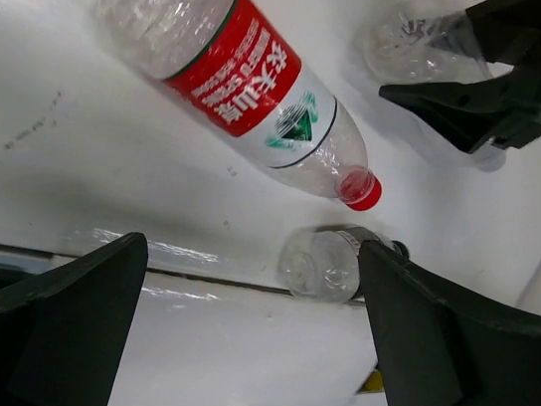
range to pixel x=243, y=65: 18.0 centimetres
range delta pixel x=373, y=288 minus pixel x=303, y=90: -7.9 centimetres
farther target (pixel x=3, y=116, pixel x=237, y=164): Pixel x=237, y=164
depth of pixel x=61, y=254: 23.3 centimetres
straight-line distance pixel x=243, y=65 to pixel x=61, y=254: 15.7 centimetres
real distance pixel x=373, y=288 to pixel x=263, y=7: 19.3 centimetres
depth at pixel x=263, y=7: 24.3 centimetres
